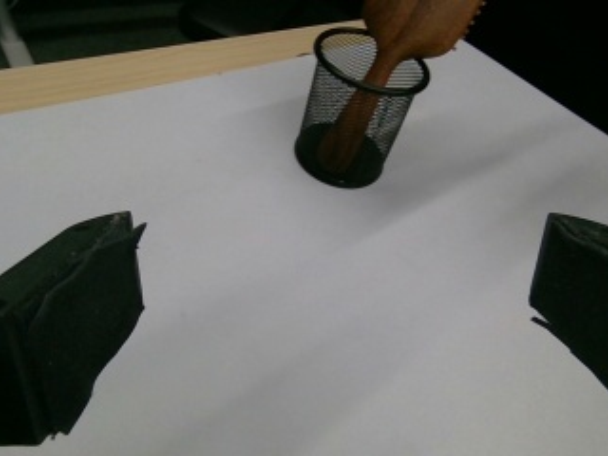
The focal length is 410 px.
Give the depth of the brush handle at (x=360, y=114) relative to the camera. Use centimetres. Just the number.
29.7
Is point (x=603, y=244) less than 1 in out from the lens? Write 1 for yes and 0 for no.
0
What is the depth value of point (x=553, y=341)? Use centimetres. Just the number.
29.6
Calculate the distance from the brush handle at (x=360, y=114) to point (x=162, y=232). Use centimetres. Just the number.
16.3
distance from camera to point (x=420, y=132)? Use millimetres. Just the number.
432
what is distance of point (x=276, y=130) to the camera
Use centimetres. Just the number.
38.6
